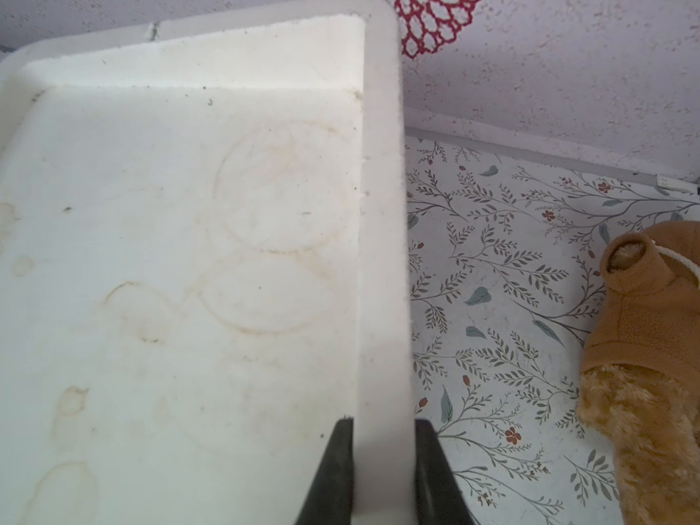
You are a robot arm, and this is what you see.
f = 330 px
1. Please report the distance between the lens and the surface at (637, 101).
0.355 metres or so.
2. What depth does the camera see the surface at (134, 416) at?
Depth: 0.119 metres.
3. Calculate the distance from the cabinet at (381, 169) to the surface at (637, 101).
Looks like 0.442 metres.
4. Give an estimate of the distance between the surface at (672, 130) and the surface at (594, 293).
roughly 0.223 metres
